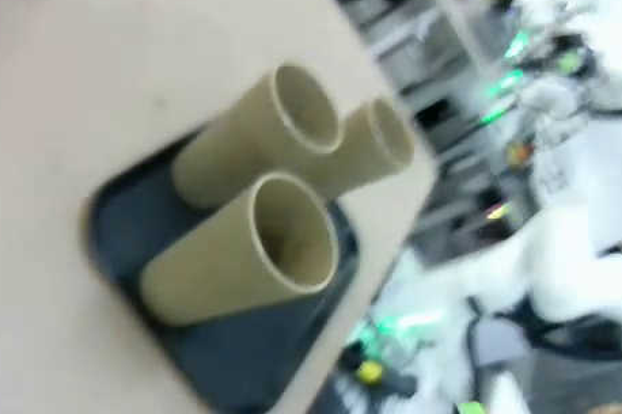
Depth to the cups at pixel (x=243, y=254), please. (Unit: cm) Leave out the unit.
32.0
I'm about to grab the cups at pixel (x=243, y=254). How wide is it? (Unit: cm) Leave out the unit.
7.6
